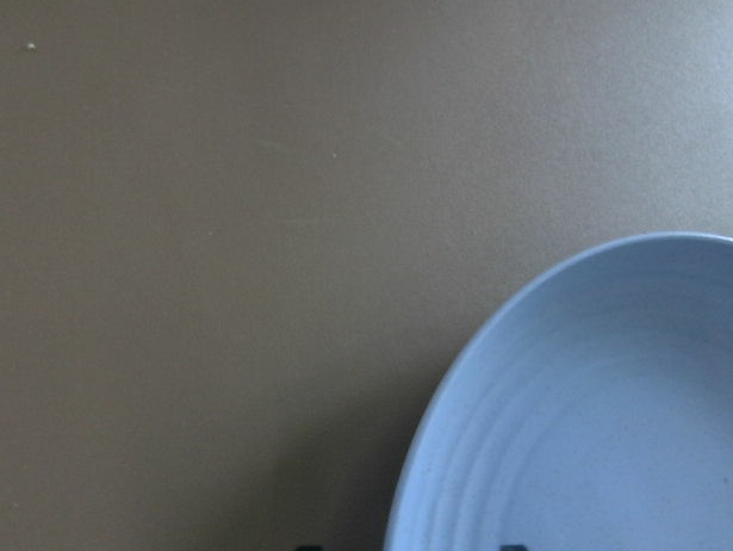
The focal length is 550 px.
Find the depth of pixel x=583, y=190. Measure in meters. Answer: 0.212m
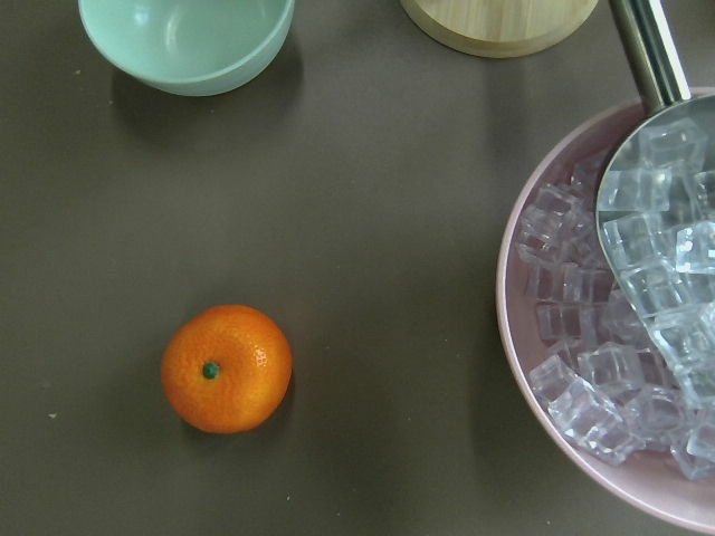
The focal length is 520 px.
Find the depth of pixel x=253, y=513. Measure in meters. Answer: 0.314m
